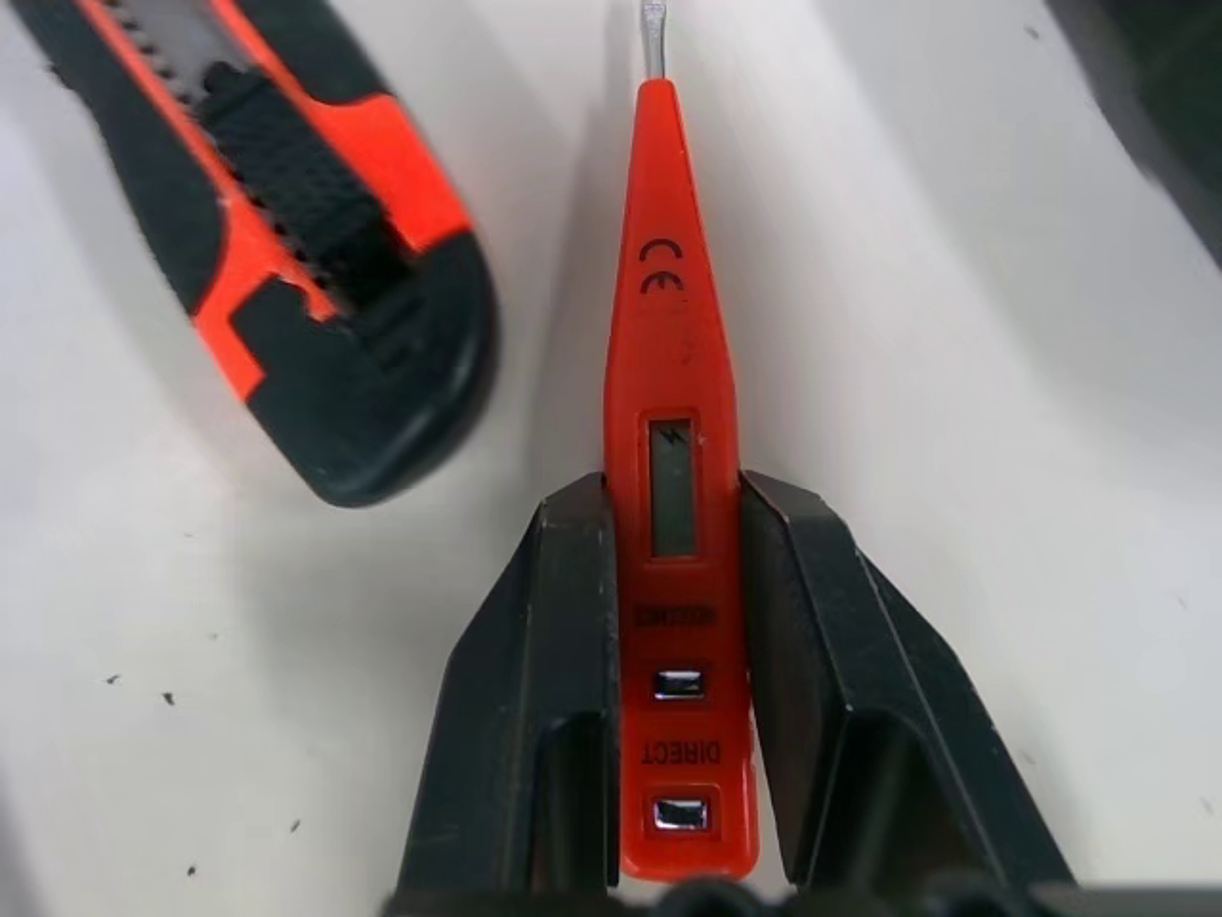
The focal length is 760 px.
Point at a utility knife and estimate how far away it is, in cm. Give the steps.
Location: (287, 247)
Opposite edges: (161, 270), (412, 125)
Size in pixels = √((412 - 161)² + (270 - 125)²) = 290 px
Actual size ≈ 3.9 cm
Distance = focal length × actual size / size in pixels = 760 × 3.9 / 290 = 10.2 cm
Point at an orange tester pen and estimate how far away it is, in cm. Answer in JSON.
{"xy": [673, 556], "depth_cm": 8.8}
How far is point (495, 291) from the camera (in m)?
0.11
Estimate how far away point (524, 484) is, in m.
0.10
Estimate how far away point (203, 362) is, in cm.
10.6
